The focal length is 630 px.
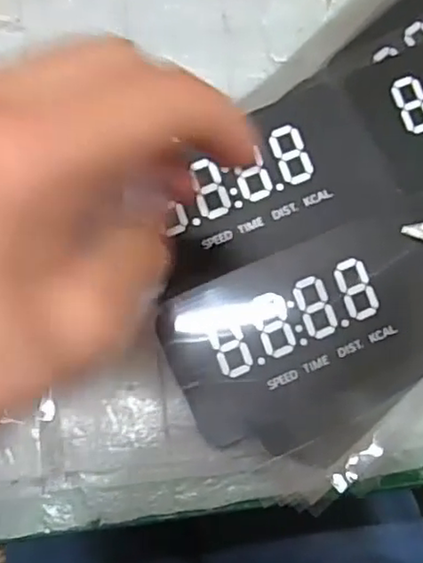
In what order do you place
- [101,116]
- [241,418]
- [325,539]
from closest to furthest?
[101,116] → [241,418] → [325,539]

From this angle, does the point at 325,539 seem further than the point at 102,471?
Yes

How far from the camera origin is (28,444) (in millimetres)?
253

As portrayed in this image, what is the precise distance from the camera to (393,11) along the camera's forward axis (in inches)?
11.41

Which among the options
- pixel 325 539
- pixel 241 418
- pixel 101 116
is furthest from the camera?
pixel 325 539

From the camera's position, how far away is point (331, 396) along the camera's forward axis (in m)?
0.250

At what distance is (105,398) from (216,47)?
15.9 centimetres

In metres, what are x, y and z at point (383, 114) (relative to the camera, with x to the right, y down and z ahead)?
(0.075, -0.070, 0.277)

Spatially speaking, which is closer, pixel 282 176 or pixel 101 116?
pixel 101 116

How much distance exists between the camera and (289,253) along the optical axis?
263mm

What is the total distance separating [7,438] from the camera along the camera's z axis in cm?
25.3

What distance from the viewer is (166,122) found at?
0.156 m

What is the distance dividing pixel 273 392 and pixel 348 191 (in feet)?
0.295

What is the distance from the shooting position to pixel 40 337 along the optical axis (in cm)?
15.2

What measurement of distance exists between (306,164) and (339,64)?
0.049 meters

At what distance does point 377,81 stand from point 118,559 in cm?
38.2

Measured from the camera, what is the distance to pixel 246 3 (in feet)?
0.972

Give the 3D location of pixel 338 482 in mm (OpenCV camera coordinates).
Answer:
(51, 81, 243)

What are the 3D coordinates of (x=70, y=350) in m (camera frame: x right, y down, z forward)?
(-0.034, 0.018, 0.157)

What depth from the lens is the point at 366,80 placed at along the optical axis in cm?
28.0

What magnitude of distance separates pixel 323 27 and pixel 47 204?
19.6cm

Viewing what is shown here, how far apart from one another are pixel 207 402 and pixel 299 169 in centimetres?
10.5
